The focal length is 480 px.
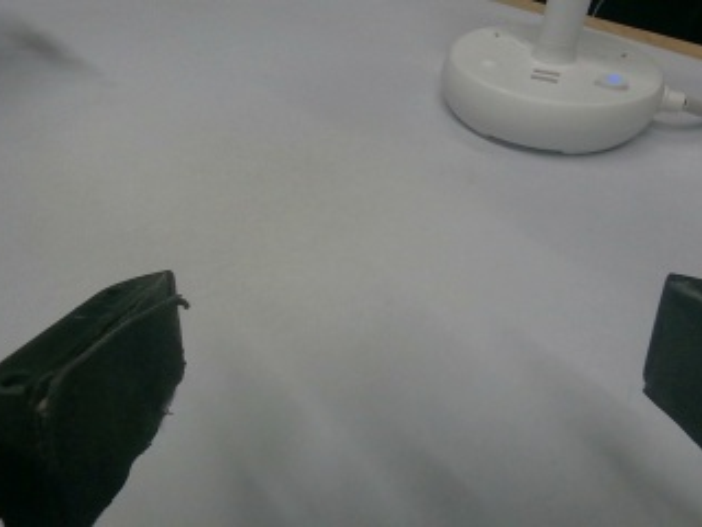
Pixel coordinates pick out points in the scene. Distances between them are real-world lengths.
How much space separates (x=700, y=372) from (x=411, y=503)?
0.08 metres

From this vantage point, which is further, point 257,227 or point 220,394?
point 257,227

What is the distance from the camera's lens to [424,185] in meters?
0.23

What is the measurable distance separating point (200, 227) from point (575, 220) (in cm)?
16.4

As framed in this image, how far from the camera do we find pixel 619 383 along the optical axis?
151 millimetres

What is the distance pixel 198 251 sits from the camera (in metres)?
0.19

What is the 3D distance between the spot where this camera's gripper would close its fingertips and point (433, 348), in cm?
5.6

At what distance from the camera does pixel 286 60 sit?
1.082 ft

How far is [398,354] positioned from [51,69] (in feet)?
1.01

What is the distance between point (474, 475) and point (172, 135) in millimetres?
223

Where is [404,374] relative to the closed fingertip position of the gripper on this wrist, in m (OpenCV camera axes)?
(0.006, 0.029, 0.042)

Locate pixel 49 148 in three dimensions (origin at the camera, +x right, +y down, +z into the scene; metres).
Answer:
(-0.156, -0.060, 0.250)

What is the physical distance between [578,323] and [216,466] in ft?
0.42

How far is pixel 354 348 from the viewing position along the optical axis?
16.1 cm

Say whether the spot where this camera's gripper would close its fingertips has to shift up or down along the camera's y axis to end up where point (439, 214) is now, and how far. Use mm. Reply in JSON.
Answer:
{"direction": "up", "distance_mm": 28}

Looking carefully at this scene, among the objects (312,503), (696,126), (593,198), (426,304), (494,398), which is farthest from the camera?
(696,126)

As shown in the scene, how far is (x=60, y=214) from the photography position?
21.2 cm

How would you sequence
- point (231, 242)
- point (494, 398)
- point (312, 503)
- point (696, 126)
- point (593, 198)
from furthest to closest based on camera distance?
point (696, 126) → point (593, 198) → point (231, 242) → point (494, 398) → point (312, 503)

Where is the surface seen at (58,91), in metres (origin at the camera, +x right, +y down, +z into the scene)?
(-0.179, -0.105, 0.294)

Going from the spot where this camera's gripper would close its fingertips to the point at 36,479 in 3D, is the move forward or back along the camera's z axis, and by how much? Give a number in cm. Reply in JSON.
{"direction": "back", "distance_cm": 5.5}

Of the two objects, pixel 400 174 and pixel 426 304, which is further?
pixel 400 174

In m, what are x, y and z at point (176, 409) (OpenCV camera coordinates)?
(-0.053, 0.044, 0.145)

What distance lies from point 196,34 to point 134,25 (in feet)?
0.18

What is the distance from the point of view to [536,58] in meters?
0.26

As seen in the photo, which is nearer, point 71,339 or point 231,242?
point 71,339

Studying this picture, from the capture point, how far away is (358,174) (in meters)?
0.23

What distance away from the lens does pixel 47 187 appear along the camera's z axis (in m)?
0.23
